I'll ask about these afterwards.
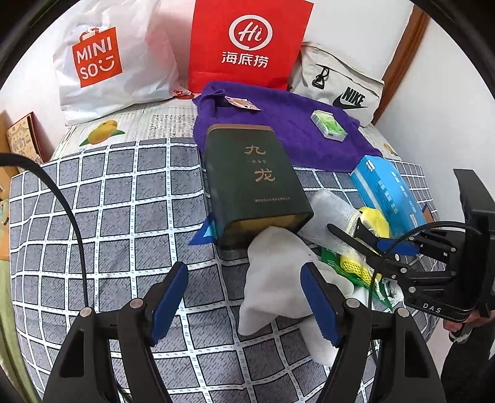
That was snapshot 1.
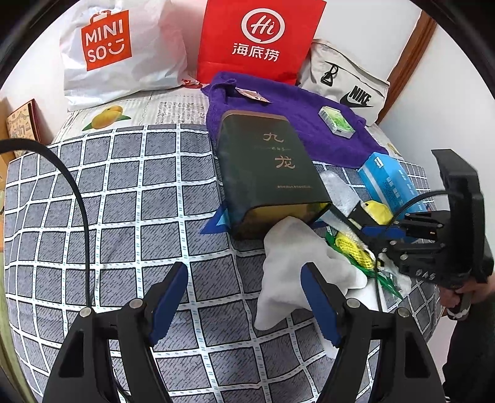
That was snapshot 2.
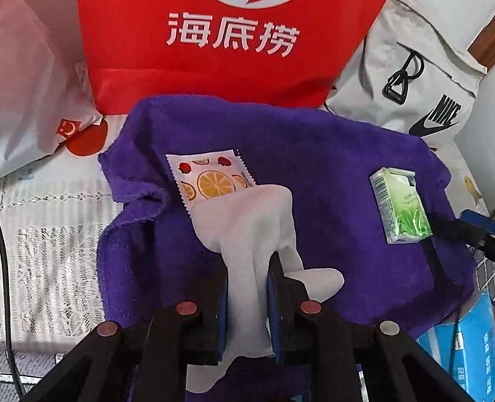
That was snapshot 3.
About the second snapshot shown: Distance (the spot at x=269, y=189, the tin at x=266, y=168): 2.0cm
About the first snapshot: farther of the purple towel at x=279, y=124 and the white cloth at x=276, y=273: the purple towel
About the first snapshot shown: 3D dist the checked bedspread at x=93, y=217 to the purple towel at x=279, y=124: 32.3cm
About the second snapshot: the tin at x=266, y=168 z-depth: 14.3cm
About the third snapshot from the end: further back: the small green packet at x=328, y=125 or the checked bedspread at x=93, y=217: the small green packet
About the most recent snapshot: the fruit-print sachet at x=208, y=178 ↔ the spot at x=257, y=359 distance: 12.6cm
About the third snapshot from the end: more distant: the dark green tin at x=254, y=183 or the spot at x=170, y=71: the spot at x=170, y=71
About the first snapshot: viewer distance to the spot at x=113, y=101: 23.1cm
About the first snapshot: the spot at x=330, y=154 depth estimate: 25.3cm
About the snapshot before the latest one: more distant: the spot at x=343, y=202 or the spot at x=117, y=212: the spot at x=343, y=202
